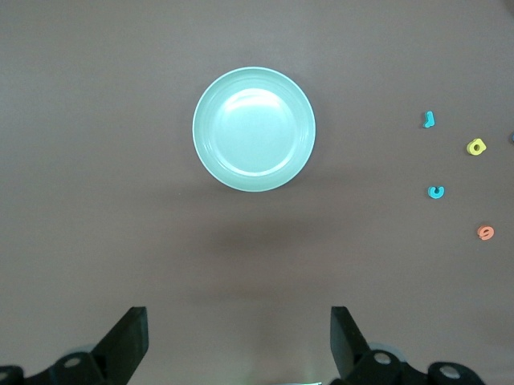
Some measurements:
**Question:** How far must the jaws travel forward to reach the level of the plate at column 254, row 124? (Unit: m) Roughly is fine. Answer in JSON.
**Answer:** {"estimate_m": 0.36}

